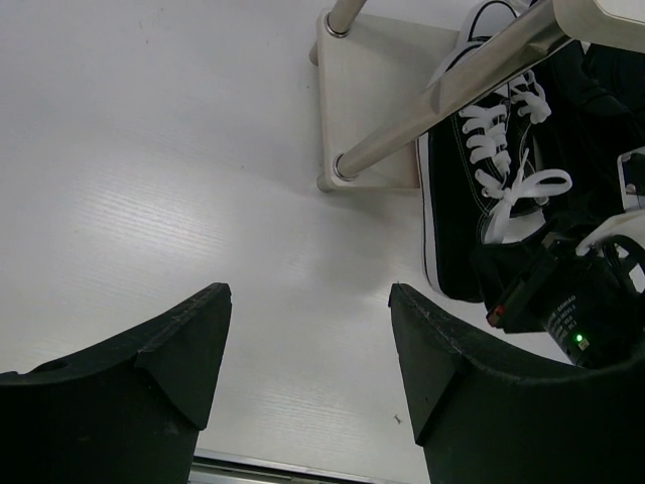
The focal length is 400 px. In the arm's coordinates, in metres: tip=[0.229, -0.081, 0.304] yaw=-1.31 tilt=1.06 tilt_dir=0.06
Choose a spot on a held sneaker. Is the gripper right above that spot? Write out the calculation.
Held sneaker: at (469, 182)
Spot straight below the gripper: (227, 297)
Offset right in the picture ≈ 0.215 m
Offset up in the picture ≈ 0.111 m
Picture right, in the arm's axes = (cos(yaw), sin(yaw)) = (cos(-1.31), sin(-1.31)) = (0.258, -0.966)
Picture up, in the arm's axes = (-sin(yaw), cos(yaw)) = (0.966, 0.258)
Move = offset right · picture right + offset up · picture up = 0.215 · (0.258, -0.966) + 0.111 · (0.966, 0.258) = (0.163, -0.179) m
New position = tip + move = (0.229, -0.081) + (0.163, -0.179) = (0.392, -0.260) m
Distance to move = √(0.163² + (-0.179)²) = 0.242 m
Lined up (within 0.02 m)? 0.242 ≥ 0.02, so no
